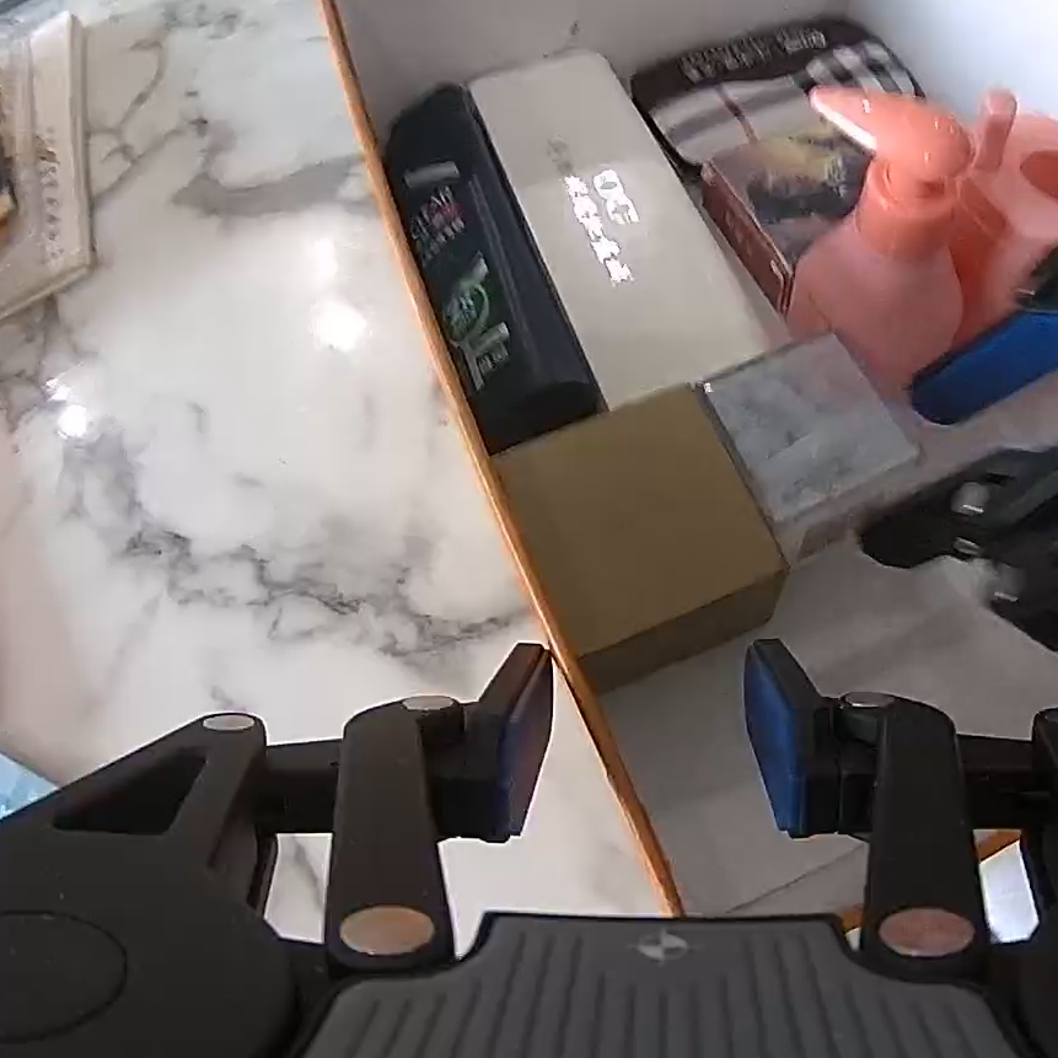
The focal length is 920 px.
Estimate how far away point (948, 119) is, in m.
0.214
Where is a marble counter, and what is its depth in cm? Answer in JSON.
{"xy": [189, 388], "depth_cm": 29.9}
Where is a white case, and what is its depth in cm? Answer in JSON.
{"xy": [619, 229], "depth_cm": 28.5}
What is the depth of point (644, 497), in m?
0.228
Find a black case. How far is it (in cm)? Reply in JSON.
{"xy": [483, 289], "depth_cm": 26.9}
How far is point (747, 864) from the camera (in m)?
0.231
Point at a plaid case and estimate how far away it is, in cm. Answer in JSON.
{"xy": [766, 73], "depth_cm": 33.1}
